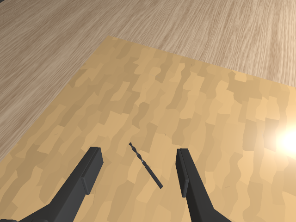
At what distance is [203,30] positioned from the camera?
275mm

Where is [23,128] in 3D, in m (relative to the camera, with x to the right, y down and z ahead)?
(-0.192, 0.027, 0.199)

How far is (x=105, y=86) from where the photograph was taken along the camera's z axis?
0.224 m

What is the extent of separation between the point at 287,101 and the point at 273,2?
27.7 centimetres

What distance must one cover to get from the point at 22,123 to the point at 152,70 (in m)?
0.227

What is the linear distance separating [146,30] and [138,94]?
6.58 inches

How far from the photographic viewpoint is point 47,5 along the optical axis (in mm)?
346

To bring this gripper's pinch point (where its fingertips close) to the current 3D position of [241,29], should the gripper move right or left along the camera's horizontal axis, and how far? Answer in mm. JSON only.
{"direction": "right", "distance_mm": 205}

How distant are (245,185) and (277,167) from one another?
4.9cm

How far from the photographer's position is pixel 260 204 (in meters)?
0.146

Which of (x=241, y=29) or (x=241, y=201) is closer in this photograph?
(x=241, y=201)

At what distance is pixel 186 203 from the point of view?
14.9 centimetres

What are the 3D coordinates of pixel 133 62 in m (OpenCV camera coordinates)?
(-0.027, -0.093, 0.245)

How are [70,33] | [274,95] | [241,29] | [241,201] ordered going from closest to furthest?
1. [241,201]
2. [274,95]
3. [241,29]
4. [70,33]

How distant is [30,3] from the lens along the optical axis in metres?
0.354

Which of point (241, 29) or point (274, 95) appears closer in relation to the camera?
point (274, 95)

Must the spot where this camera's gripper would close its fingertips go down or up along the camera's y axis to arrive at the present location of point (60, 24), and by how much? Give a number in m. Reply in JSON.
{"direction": "up", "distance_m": 0.240}

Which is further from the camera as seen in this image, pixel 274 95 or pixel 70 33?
pixel 70 33

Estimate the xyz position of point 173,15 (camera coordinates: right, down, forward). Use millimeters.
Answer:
(60, -224, 302)

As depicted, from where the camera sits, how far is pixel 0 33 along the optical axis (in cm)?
30.3

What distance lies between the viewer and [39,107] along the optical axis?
21.4cm

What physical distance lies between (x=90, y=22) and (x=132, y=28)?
10.4 cm

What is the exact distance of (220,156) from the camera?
0.168m

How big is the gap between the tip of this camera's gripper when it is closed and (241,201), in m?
0.140

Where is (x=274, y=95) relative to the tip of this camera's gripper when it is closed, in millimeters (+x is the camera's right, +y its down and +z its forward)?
(205, -60, 97)

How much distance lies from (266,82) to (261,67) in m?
0.034

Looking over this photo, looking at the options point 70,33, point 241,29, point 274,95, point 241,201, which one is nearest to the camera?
point 241,201
